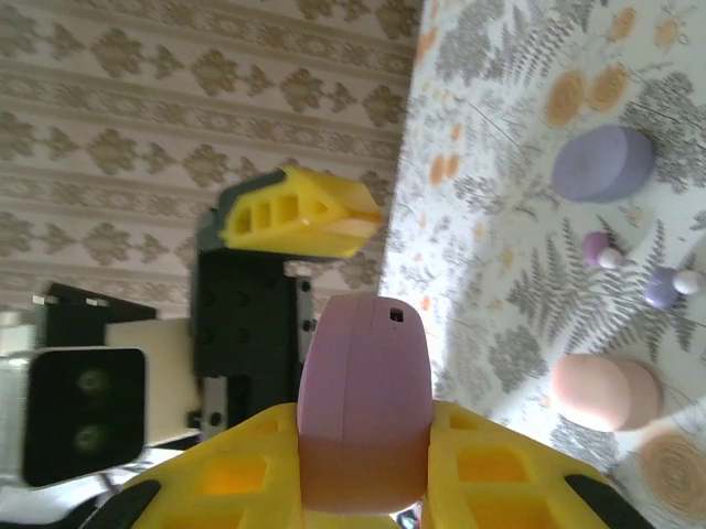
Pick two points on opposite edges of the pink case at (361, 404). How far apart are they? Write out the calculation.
True size ≈ 2.5 cm
Opposite edges: (298, 404), (431, 404)
Apparent size = 431 - 298 = 133 px
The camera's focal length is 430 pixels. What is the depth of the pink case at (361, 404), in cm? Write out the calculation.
Depth = focal length × true size / apparent size = 430 × 2.5 / 133 = 8.1 cm
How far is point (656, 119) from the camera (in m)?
0.244
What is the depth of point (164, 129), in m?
0.656
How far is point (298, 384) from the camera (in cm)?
19.6
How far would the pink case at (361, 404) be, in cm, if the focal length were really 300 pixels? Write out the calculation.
Depth = focal length × true size / apparent size = 300 × 2.5 / 133 = 5.6 cm
